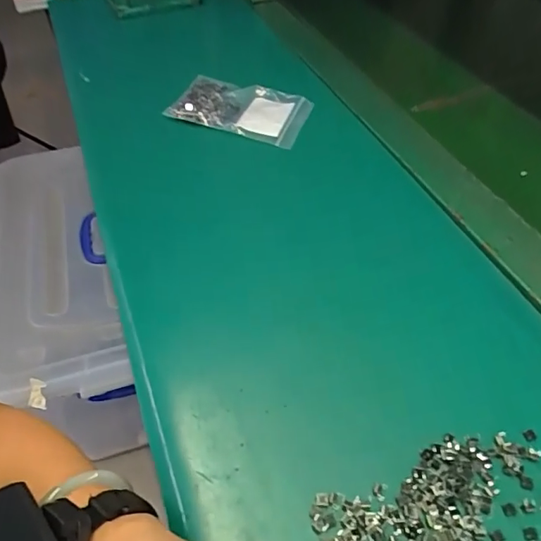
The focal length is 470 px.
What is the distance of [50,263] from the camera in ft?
2.969

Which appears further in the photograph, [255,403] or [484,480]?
[255,403]

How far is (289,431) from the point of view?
2.819 feet

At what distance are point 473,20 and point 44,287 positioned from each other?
0.994m

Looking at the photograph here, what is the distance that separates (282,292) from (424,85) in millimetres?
621

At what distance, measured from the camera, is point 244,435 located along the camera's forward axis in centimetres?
90.2

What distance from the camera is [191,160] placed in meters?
0.585

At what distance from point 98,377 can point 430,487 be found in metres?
0.576

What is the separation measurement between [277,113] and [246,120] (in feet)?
0.159

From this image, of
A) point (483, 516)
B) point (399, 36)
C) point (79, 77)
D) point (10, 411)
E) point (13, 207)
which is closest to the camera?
point (483, 516)

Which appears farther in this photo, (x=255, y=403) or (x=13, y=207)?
(x=13, y=207)

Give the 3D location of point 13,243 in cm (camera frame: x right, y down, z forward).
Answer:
(-50.0, -5.3, 91.9)

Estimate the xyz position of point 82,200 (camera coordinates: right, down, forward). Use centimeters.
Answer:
(-41.7, -15.6, 104.8)

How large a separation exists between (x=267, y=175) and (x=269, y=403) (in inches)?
19.41

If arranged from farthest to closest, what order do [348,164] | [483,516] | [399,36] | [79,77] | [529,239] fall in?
[399,36]
[79,77]
[348,164]
[529,239]
[483,516]

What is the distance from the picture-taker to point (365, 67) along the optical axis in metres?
0.916

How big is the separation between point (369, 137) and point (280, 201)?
0.430 feet

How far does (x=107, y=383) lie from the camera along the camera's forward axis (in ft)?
2.376

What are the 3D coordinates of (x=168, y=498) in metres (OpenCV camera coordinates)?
(-0.063, 0.141, 0.292)

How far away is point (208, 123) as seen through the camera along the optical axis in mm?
534

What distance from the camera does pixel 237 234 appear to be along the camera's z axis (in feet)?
2.201

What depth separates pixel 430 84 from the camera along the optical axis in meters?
1.022

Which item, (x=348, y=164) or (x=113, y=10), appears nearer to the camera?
(x=348, y=164)
